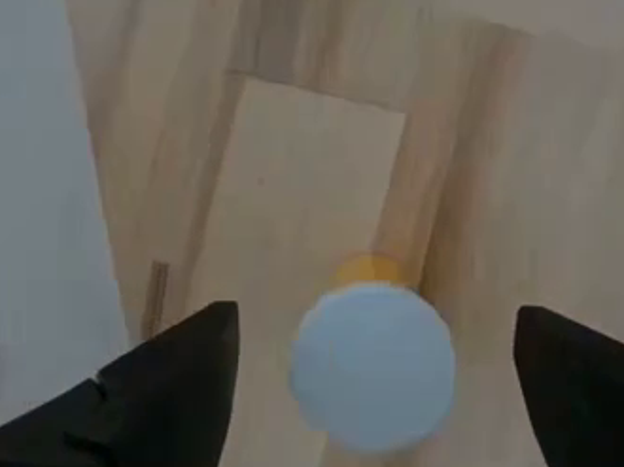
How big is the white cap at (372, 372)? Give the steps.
Actual span ≈ 2.6 cm
Endpoints: (372, 284), (372, 450)
Span in the image = 450 − 284 = 166 px
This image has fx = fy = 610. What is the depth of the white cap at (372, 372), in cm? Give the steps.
Depth = focal length × actual span / span in the image = 610 × 2.6 / 166 = 9.6 cm
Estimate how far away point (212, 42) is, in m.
0.15
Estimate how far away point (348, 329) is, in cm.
9.6
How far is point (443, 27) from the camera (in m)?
0.15
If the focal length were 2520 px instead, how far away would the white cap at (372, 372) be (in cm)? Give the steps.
Depth = focal length × actual span / span in the image = 2520 × 2.6 / 166 = 39.5 cm
